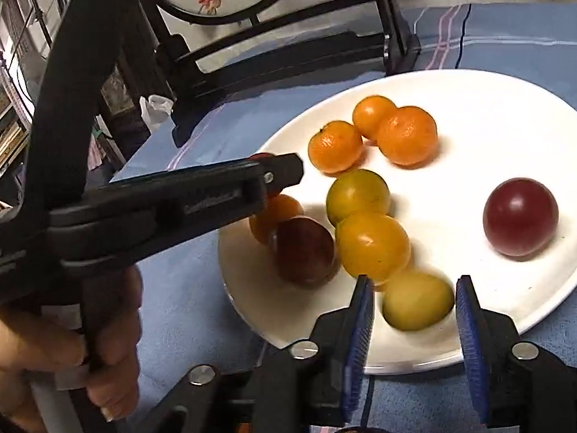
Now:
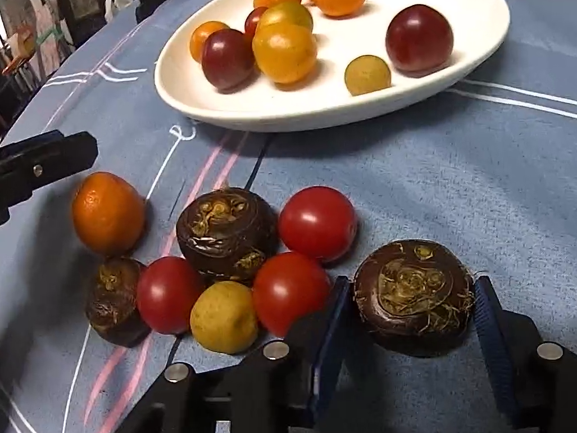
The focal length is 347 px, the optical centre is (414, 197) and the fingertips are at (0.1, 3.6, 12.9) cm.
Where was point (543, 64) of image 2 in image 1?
out of view
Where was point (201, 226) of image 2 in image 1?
out of view
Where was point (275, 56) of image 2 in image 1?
[366, 260]
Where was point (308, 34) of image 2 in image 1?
[394, 222]
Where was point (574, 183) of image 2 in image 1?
out of view
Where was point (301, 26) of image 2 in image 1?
[384, 214]
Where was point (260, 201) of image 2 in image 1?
out of view
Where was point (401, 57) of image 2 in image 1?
[506, 242]
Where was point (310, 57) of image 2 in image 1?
[403, 253]
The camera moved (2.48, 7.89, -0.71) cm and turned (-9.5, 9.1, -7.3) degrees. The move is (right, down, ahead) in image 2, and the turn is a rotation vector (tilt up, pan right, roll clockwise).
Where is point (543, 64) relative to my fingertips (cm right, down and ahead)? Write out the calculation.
Match in image 1: out of view, so can't triangulate
Depth by eye: about 21.7 cm
Right of the camera: about 9.0 cm
Down from the camera: about -9.2 cm
From the fingertips = (right, down, depth) - fingertips = (9.0, -9.2, 21.7) - (0.1, 3.6, 12.9) = (8.9, -12.8, 8.8) cm
Between the fingers? no
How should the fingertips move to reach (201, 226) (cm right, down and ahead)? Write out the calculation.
Match in image 1: out of view, so can't triangulate
Depth by eye: about 11.4 cm
Right of the camera: about -8.1 cm
Down from the camera: about 1.1 cm
From the fingertips = (right, down, depth) - fingertips = (-8.1, 1.1, 11.4) - (0.1, 3.6, 12.9) = (-8.2, -2.5, -1.5) cm
Between the fingers? no
